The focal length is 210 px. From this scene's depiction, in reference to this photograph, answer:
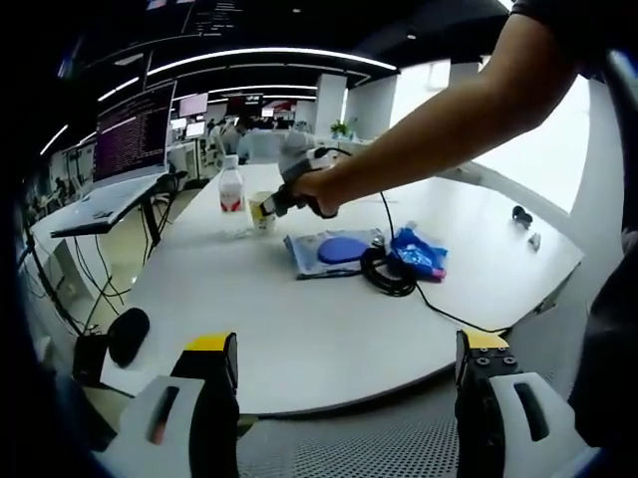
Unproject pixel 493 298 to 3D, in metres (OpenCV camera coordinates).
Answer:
(0.327, 0.111, 0.349)

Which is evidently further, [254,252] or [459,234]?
[459,234]

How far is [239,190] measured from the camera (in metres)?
0.38

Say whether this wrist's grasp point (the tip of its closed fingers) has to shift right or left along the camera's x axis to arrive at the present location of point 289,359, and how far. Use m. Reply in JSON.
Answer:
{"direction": "left", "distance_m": 0.057}

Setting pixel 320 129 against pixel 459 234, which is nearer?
pixel 459 234

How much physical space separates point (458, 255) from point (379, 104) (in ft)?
17.65

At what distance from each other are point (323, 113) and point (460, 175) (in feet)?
13.96

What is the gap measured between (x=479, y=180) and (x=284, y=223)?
2.85m

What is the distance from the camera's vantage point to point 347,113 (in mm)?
5993

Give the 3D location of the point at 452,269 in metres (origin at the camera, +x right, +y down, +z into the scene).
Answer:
(0.251, 0.053, 0.423)

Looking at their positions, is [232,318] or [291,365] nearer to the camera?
[291,365]

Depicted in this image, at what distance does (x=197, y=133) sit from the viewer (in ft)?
8.01

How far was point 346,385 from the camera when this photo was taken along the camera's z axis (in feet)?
0.66

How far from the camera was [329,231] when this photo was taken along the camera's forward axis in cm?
46.8

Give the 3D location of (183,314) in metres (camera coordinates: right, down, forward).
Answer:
(-0.232, 0.102, 0.239)

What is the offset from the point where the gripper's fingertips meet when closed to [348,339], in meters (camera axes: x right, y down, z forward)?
(0.014, 0.073, 0.135)

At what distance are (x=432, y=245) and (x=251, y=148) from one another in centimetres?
224.9

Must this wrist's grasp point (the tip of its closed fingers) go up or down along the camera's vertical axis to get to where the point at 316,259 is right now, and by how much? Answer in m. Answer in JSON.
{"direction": "up", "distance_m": 0.025}

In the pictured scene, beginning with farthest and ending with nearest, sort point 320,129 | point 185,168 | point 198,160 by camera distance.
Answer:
point 320,129 → point 198,160 → point 185,168

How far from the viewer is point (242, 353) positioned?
0.22 metres

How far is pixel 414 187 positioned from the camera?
0.99 metres

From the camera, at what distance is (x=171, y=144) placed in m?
2.45

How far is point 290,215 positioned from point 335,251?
21.1cm

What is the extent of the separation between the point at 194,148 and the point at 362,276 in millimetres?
3772

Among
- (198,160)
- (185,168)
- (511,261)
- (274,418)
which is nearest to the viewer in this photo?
(274,418)

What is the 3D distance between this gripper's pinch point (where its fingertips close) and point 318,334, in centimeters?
15.5

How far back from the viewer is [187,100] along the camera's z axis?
2032 mm
